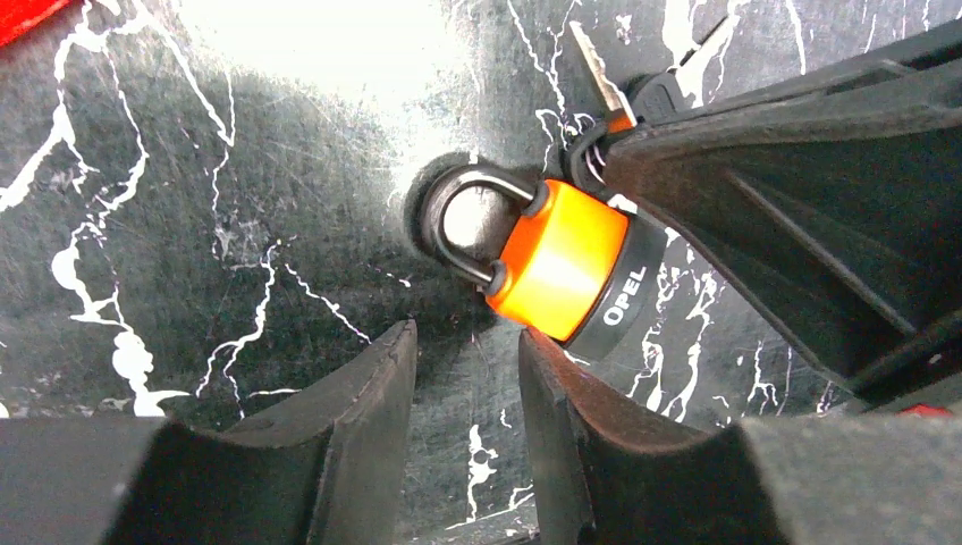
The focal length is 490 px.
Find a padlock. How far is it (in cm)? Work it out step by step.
Pixel: (570, 278)
Endpoints: (426, 194), (642, 302)
Span in pixels = √((642 − 426)² + (302 − 194)²) = 241 px
Real span ≈ 7.1 cm
Depth = focal length × real span / span in pixels = 490 × 7.1 / 241 = 14.4 cm
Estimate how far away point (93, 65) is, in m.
0.102
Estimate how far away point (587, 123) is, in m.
0.149
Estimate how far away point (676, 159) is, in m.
0.119
